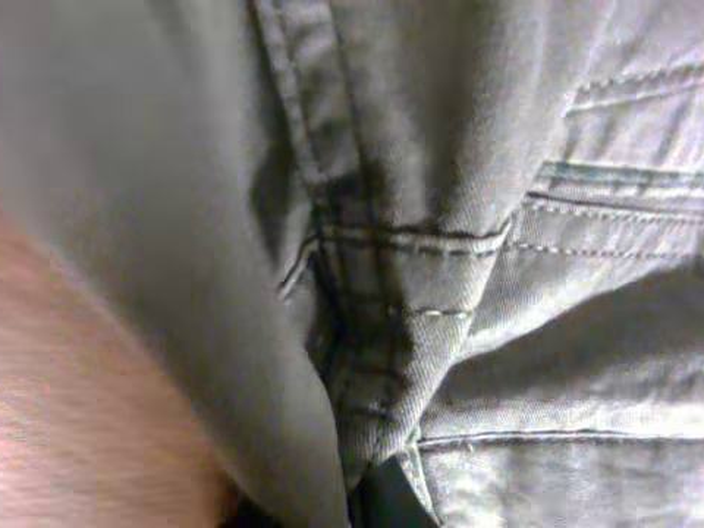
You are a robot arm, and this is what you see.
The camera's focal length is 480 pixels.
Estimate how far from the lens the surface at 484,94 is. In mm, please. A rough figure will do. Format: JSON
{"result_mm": 108}
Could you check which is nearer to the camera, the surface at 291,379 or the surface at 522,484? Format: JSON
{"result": "surface at 291,379"}
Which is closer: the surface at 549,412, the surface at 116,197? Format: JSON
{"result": "surface at 116,197"}
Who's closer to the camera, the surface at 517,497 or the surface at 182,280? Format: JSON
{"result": "surface at 182,280"}
